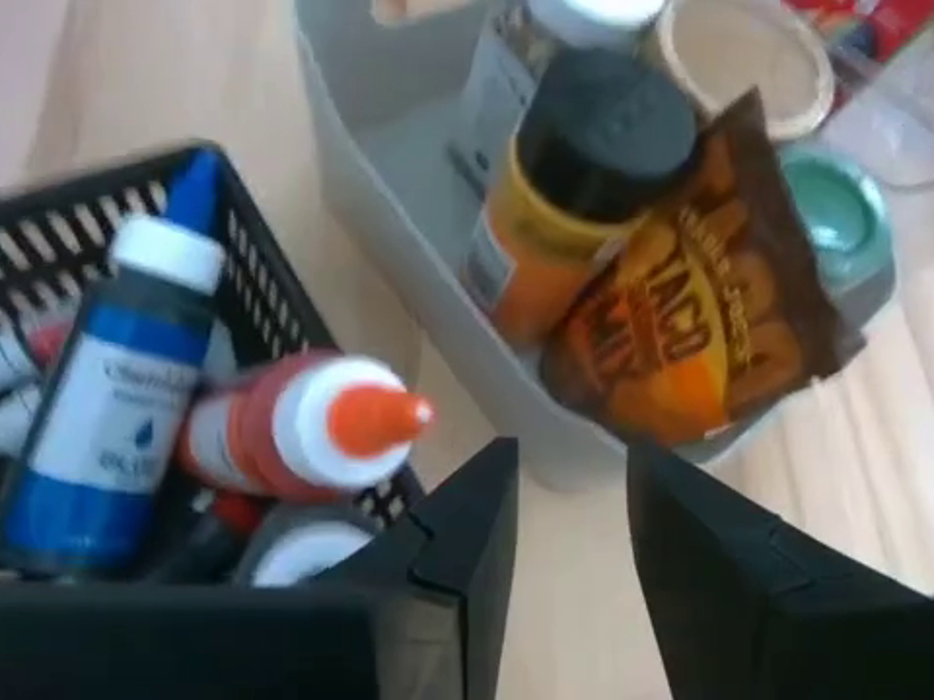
If this image is rotated 90 degrees clockwise, would the bottle at x=88, y=475 end up below or above the gripper?
above
Would pushing the bottle at x=88, y=475 toward the gripper mean moving it leftward in the camera's view?
no
